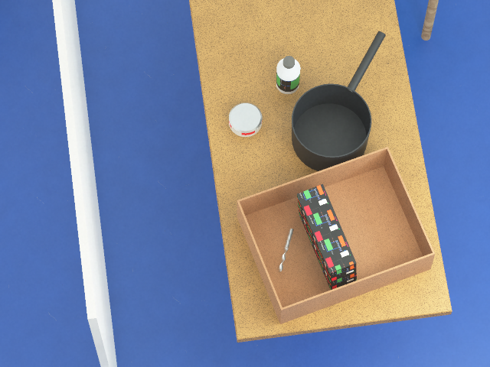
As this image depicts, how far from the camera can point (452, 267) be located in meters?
5.179

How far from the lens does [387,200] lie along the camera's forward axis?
15.008 ft

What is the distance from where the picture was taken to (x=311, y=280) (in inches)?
177.10

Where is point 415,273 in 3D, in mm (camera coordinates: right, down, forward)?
(421, 222, 4494)

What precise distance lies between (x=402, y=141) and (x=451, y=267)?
0.672 metres

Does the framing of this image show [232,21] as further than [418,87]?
No

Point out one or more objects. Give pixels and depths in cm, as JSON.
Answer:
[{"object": "bottle", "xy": [288, 75], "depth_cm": 458.6}, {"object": "pot", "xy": [333, 120], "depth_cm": 465.2}]

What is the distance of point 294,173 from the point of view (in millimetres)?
4604

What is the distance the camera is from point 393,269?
4391mm

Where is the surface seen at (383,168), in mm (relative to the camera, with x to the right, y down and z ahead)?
(352, -38, 4606)

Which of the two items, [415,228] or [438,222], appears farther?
[438,222]

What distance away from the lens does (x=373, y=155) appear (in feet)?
14.783

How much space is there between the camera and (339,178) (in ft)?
14.990

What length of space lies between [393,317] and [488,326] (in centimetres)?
72.8

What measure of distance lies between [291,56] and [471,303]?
3.339ft

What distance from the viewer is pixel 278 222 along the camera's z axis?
4554 millimetres

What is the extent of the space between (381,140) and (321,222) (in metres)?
0.366

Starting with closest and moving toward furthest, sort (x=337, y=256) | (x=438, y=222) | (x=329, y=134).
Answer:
(x=337, y=256) < (x=329, y=134) < (x=438, y=222)
